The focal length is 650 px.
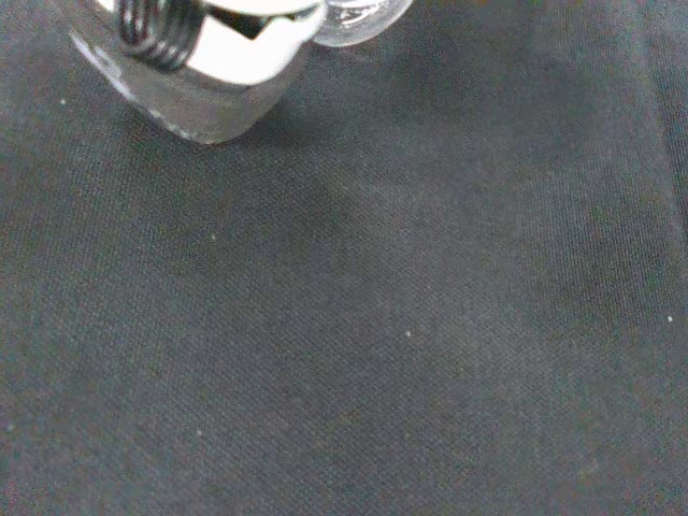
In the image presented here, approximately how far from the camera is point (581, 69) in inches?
6.03

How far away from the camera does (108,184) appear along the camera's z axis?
122 millimetres

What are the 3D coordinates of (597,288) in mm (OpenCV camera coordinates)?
(49, 6, 130)

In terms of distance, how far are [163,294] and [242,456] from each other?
31 mm

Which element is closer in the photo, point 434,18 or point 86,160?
point 86,160

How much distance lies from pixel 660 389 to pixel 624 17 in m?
0.09

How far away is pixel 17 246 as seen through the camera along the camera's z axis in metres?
0.11

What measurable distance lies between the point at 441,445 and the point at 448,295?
0.03m

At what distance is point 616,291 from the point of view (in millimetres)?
131

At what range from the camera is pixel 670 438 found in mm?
120

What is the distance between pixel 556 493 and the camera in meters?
0.11

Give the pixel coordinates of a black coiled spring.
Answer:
(161, 27)

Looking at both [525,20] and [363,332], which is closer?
[363,332]

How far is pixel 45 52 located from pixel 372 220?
0.07 m

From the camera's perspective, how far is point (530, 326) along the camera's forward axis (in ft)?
0.41

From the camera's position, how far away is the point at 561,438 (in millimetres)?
117

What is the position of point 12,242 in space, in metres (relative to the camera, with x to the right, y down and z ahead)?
(-0.058, -0.003, 0.114)
